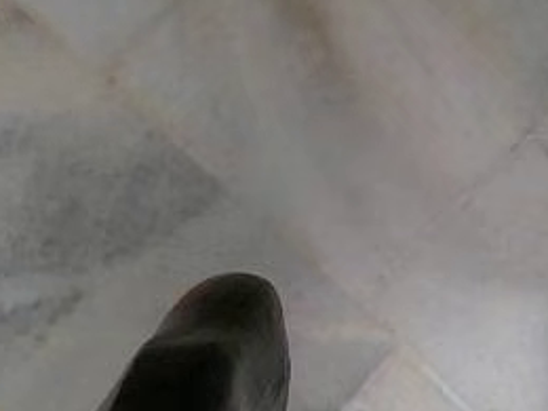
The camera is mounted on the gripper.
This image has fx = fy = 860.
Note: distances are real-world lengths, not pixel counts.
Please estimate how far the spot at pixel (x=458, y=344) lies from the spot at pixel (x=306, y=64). Approximately 9.9 inches
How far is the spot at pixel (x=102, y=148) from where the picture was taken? Approximately 27.2 inches
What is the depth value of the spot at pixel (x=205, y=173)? Approximately 26.7 inches
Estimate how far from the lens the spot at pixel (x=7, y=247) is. Approximately 27.0 inches
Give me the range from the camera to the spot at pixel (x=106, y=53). Approximately 27.7 inches
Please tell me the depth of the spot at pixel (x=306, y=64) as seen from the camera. Approximately 27.0 inches
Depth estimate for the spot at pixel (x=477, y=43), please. Approximately 26.5 inches
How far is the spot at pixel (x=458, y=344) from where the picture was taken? Approximately 24.9 inches
